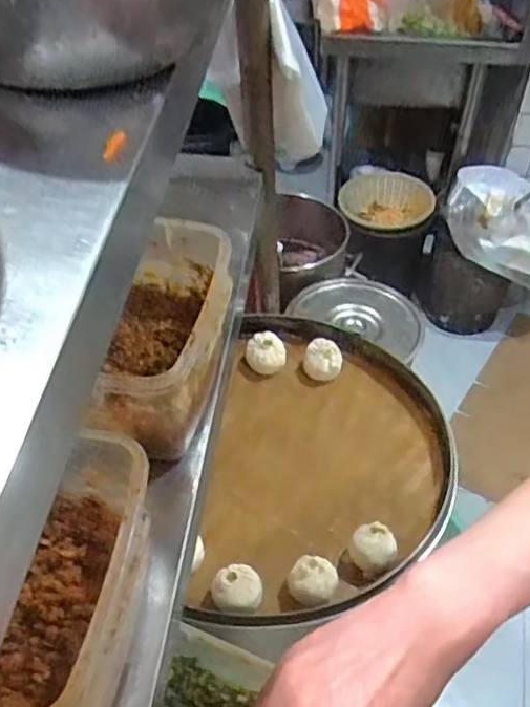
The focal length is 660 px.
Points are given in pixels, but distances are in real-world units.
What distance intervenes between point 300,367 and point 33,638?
1.946ft

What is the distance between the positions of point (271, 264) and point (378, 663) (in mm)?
732

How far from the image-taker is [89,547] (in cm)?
45.4

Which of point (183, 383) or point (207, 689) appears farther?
point (207, 689)

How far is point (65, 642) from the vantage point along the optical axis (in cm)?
40.3

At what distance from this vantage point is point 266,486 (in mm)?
821

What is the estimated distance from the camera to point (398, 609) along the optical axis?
0.354 metres

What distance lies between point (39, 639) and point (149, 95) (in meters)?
0.338

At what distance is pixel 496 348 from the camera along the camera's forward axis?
2058 millimetres

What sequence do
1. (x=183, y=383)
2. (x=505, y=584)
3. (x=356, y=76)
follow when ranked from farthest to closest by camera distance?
(x=356, y=76)
(x=183, y=383)
(x=505, y=584)

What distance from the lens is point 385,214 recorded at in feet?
6.641

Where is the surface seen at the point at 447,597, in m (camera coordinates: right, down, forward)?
(0.101, 0.135, 0.337)

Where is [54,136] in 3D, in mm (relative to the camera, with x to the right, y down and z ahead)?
(-119, -115, 418)

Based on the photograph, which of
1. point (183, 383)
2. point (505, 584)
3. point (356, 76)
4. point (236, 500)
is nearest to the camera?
point (505, 584)

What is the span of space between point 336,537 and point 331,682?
0.449m

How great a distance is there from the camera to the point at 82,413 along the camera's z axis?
20.42 inches

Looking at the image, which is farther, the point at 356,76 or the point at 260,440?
the point at 356,76

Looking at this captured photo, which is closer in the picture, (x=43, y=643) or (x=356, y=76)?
(x=43, y=643)

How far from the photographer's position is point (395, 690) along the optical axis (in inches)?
12.63

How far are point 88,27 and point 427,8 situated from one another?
1.452 metres

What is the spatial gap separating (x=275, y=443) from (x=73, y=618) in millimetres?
489

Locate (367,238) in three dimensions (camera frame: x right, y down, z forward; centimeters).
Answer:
(28.6, -28.5, 190.2)

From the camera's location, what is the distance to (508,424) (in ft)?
6.165
